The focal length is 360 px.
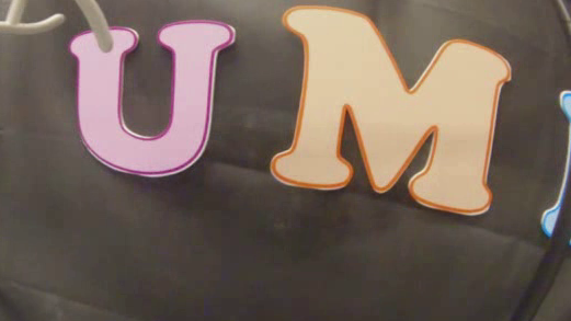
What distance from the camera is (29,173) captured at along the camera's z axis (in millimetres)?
531

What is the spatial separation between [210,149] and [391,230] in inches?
11.84

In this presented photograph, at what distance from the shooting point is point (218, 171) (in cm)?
51.3

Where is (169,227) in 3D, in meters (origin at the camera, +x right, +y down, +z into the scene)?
(-0.180, 0.116, 0.514)

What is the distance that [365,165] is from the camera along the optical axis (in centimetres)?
50.1

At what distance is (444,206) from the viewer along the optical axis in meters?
0.501

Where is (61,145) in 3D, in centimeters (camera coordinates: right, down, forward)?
(-38.3, -5.0, 52.9)

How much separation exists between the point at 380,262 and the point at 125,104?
1.604ft

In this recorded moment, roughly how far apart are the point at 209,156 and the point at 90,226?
0.835 feet

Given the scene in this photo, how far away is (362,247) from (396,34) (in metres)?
0.370

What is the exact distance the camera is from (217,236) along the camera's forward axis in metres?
0.510

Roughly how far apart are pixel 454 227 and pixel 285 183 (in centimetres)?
27.6

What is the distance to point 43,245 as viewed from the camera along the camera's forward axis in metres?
0.524

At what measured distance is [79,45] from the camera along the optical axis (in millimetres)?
530

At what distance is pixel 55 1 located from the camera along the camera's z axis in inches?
21.33

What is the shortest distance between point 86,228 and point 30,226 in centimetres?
14.0

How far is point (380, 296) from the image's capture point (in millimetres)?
498

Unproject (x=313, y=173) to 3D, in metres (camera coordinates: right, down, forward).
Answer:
(0.041, 0.020, 0.504)
